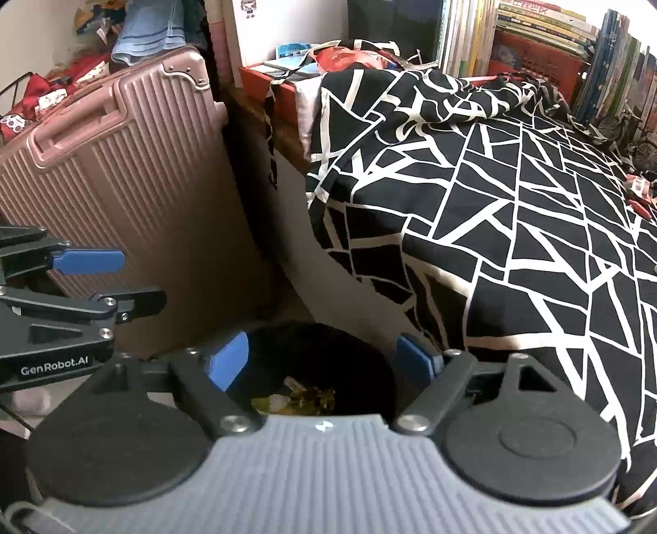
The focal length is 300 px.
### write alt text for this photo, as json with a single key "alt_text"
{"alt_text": "a robot gripper in a cluttered room with a pink ribbed suitcase, a black and white patterned cloth and rows of books behind it"}

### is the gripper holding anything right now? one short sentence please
no, the gripper isn't holding anything.

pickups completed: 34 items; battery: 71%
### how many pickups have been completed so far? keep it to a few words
34 items

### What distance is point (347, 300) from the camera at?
Close to 0.519 m.

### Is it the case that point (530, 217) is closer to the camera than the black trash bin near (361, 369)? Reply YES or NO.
YES.

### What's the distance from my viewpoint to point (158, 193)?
Point (158, 193) sits about 0.493 m away.

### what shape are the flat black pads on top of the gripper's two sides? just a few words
round, like discs

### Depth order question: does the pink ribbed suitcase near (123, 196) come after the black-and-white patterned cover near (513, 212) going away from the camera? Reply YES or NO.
YES.

